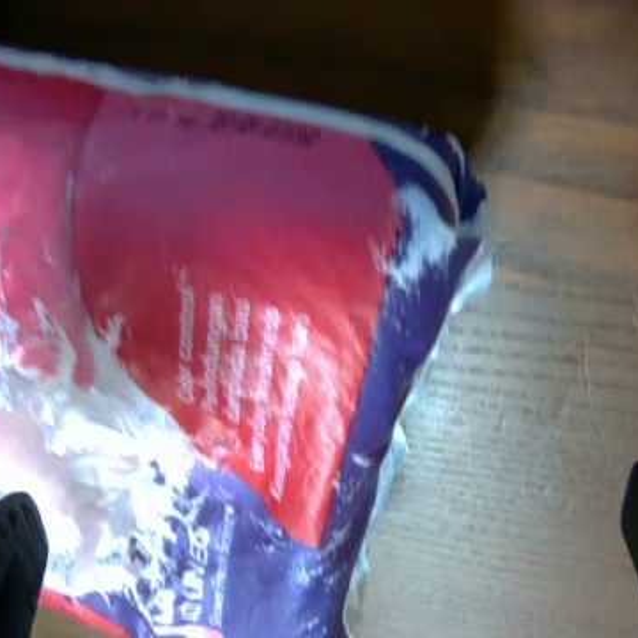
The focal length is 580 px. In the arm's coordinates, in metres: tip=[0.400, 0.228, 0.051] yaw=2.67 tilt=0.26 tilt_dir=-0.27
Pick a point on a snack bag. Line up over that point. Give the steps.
Snack bag: pixel (130, 268)
Where the gripper would land: (319, 512)
Error right in the image ≈ -0.028 m
Error up in the image ≈ 0.043 m
Image right, in the arm's axes = (cos(yaw), sin(yaw)) = (cos(2.67), sin(2.67)) = (-0.891, 0.454)
Image up, in the arm's axes = (-sin(yaw), cos(yaw)) = (-0.454, -0.891)
Move = error right · image right + error up · image up = -0.028 · (-0.891, 0.454) + 0.043 · (-0.454, -0.891) = (0.005, -0.051) m
Goal = tip + move = (0.400, 0.228) + (0.005, -0.051) = (0.405, 0.177) m
Length of the move = √(0.005² + (-0.051)²) = 0.051 m
Lined up before moving (within 0.02 m)? 0.051 ≥ 0.02, so no
